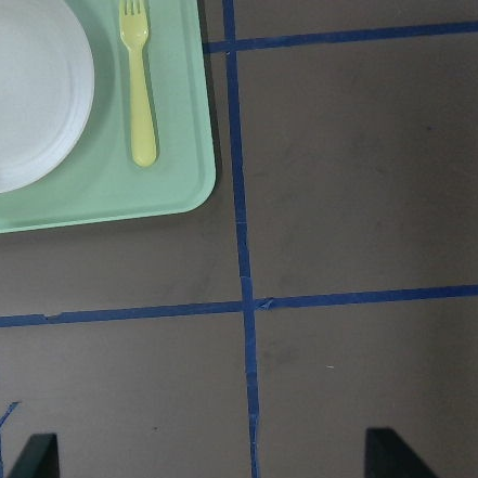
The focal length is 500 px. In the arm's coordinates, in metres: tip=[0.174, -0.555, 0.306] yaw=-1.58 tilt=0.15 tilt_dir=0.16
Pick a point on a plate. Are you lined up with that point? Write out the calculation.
Plate: pixel (23, 49)
Spot straight below the gripper: (196, 337)
Offset right in the image ~ -0.153 m
Offset up in the image ~ 0.268 m
Image right, in the arm's axes = (cos(yaw), sin(yaw)) = (cos(-1.58), sin(-1.58)) = (-0.009, -1.000)
Image up, in the arm's axes = (-sin(yaw), cos(yaw)) = (1.000, -0.009)
Move = offset right * image right + offset up * image up = -0.153 * (-0.009, -1.000) + 0.268 * (1.000, -0.009) = (0.269, 0.151) m
Goal = tip + move = (0.174, -0.555) + (0.269, 0.151) = (0.443, -0.404) m
Length of the move = sqrt(0.269**2 + 0.151**2) = 0.308 m
Lined up (within 0.02 m)? 0.308 >= 0.02, so no
